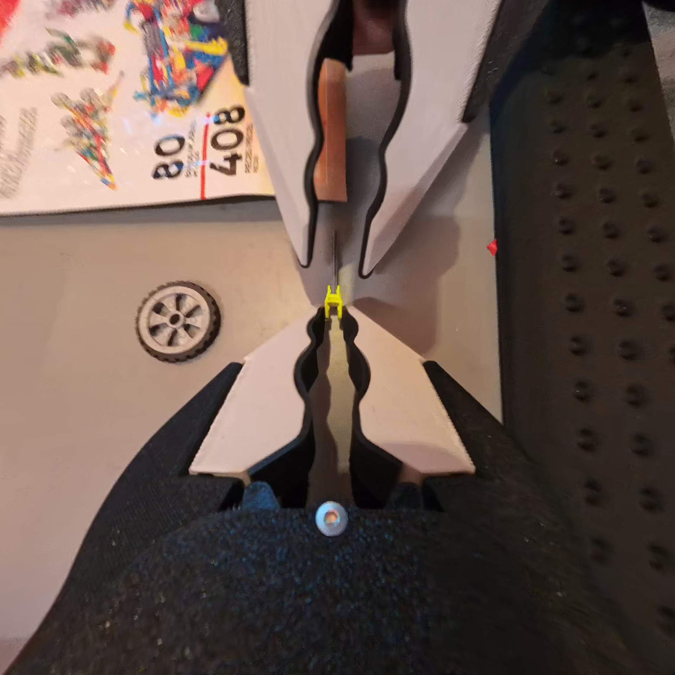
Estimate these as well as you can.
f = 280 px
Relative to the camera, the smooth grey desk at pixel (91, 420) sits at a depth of 15 cm.
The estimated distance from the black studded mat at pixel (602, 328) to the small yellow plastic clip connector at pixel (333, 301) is 13 cm.
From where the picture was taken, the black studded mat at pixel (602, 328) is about 14 cm away.
